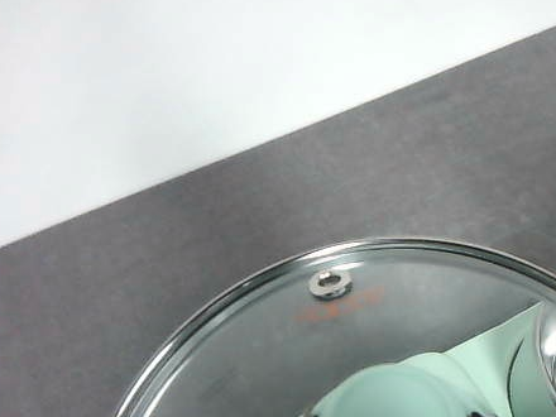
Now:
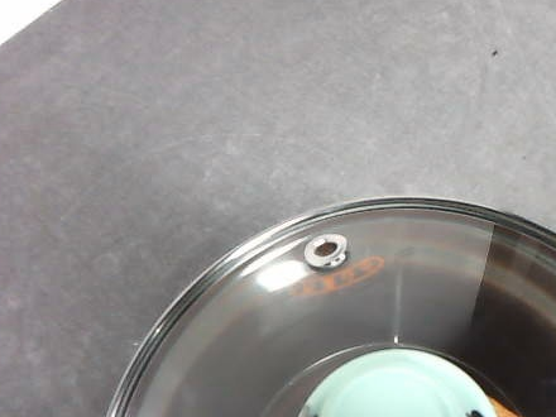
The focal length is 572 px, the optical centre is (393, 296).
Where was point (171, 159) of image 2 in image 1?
[501, 183]
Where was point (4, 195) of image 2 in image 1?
[400, 171]
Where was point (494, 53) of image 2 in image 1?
out of view
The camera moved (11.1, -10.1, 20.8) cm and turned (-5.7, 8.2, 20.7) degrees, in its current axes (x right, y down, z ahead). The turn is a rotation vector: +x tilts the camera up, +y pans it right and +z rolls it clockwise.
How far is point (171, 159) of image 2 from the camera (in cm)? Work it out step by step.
Same point in image 1: (501, 183)
Lens distortion: small
With the camera's turn undone = (501, 183) rotated by (5.7, -8.2, -20.7) degrees = (364, 108)
Shift in x = 364 - 171 = 193 px
Pixels from centre = 364 - 393 = -29 px
Depth = (focal length * move right - pixels from centre * move ahead) / shift = (572 * 11.1 - (-29) * 20.8) / 193 = (6349.2 - (-603.2)) / 193 = 6952.4 / 193 = 36.0 cm
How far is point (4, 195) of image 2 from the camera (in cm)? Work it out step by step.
Same point in image 1: (400, 171)
Lens distortion: small
With the camera's turn undone = (400, 171) rotated by (5.7, -8.2, -20.7) degrees = (261, 130)
Shift in x = 261 - 4 = 257 px
Pixels from centre = 261 - 393 = -132 px
Depth = (focal length * move right - pixels from centre * move ahead) / shift = (572 * 11.1 - (-132) * 20.8) / 257 = (6349.2 - (-2745.6)) / 257 = 9094.8 / 257 = 35.4 cm
